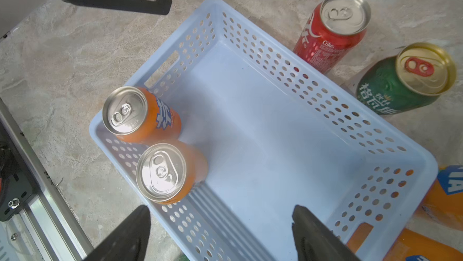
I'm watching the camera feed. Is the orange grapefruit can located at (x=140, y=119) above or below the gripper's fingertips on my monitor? above
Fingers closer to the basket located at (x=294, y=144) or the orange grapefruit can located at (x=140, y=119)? the orange grapefruit can
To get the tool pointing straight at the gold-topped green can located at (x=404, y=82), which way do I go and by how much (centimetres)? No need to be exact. right: 18 centimetres and up: 3 centimetres
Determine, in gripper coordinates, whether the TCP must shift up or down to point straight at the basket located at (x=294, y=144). down
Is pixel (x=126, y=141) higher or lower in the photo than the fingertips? higher
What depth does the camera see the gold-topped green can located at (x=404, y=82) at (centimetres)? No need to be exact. 18 centimetres
